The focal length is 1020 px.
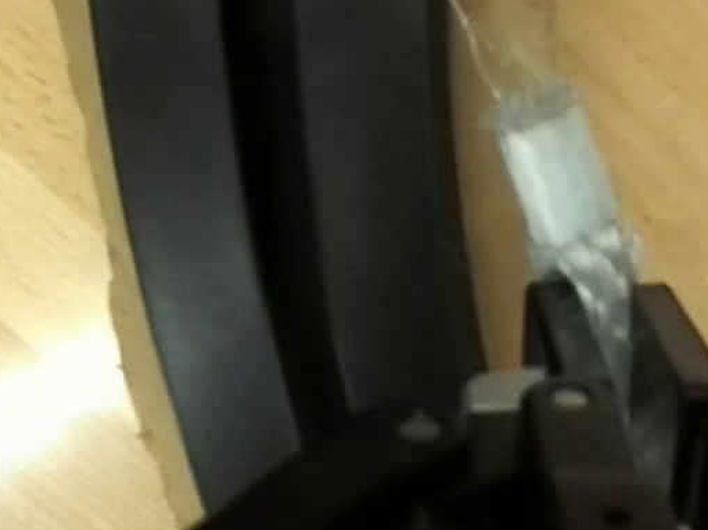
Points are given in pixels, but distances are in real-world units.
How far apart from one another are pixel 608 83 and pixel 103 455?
0.203m

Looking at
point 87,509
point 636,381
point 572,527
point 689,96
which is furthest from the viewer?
point 87,509

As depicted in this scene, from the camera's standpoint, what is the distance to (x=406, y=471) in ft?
0.360

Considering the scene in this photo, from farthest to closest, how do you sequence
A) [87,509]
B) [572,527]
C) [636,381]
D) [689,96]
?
[87,509] → [689,96] → [636,381] → [572,527]

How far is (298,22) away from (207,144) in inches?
0.93

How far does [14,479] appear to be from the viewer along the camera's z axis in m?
0.351

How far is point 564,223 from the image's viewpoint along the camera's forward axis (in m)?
0.160

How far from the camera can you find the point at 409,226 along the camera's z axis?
164 mm

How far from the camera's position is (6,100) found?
301 millimetres

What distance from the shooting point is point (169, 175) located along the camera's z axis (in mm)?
164

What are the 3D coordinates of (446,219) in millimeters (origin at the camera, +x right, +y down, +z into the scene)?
(15, -7, 165)

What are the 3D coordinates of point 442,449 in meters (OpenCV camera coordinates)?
(0.010, 0.021, 0.114)

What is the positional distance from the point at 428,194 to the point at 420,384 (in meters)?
0.032

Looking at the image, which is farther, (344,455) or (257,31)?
(257,31)

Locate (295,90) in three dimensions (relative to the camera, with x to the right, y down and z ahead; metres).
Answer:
(-0.009, -0.027, 0.163)

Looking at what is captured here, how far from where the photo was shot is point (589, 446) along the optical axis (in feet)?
0.374

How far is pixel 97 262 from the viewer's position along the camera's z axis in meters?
0.310

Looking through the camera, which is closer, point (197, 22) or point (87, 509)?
point (197, 22)

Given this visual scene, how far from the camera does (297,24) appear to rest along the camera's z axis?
0.161 metres

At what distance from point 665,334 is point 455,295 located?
36mm

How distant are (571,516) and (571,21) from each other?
0.162 metres
